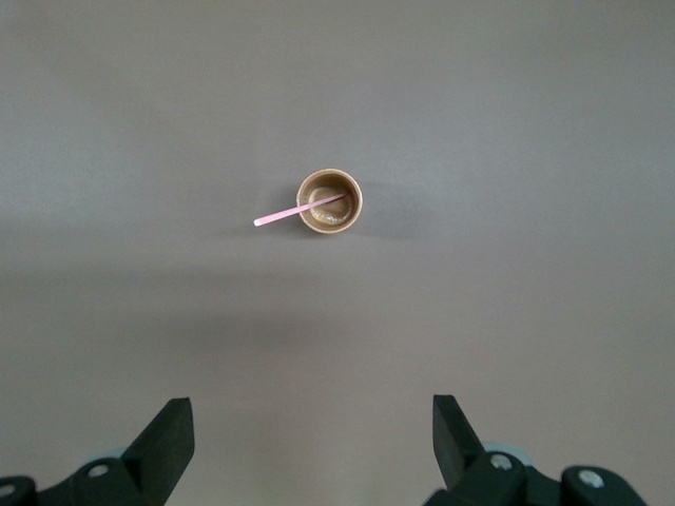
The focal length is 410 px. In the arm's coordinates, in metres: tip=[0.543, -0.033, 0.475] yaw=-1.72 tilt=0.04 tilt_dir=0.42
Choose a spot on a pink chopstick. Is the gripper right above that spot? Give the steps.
Pink chopstick: pixel (299, 210)
Spot straight below the gripper: (336, 267)
Error right in the picture ≈ -0.044 m
Error up in the picture ≈ 0.086 m
Picture right, in the arm's axes = (cos(yaw), sin(yaw)) = (cos(-1.72), sin(-1.72)) = (-0.149, -0.989)
Picture up, in the arm's axes = (-sin(yaw), cos(yaw)) = (0.989, -0.149)
Move = error right * picture right + error up * picture up = -0.044 * (-0.149, -0.989) + 0.086 * (0.989, -0.149) = (0.092, 0.031) m
New position = tip + move = (0.543, -0.033) + (0.092, 0.031) = (0.635, -0.002) m
Distance to move = sqrt(0.092^2 + 0.031^2) = 0.097 m
Lined up (within 0.02 m)? 0.097 >= 0.02, so no
